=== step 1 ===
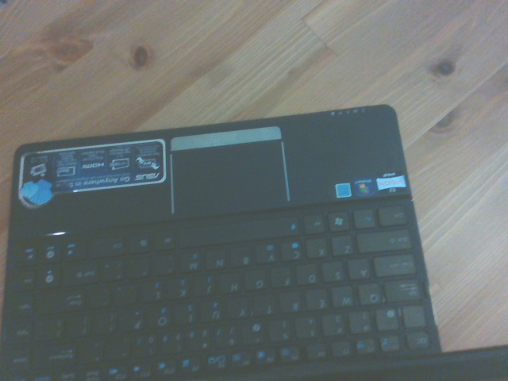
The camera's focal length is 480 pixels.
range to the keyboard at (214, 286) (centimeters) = 32.8
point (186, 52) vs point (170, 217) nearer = point (170, 217)
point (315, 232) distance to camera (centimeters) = 33.6
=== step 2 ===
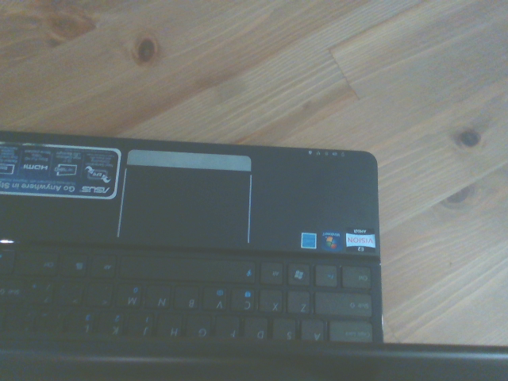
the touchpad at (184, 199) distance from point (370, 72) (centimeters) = 17.0
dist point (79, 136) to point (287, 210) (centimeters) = 14.9
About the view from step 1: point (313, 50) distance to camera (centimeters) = 39.4
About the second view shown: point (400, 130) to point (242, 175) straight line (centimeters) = 12.4
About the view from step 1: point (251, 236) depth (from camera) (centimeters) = 33.7
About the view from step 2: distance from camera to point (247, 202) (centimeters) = 32.0
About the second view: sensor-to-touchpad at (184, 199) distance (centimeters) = 31.8
